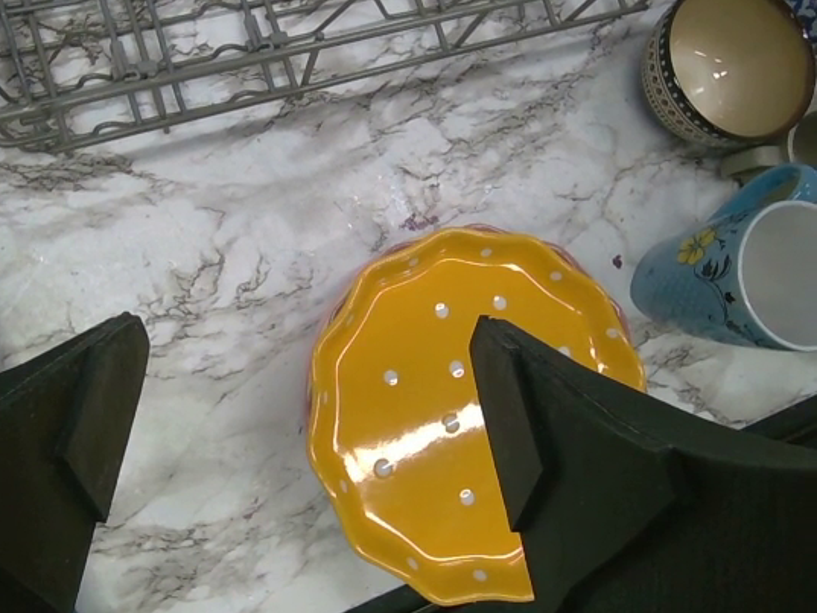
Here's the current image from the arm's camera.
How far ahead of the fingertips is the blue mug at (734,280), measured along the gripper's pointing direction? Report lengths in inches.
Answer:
4.3 inches.
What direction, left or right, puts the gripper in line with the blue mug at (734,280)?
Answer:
Right.
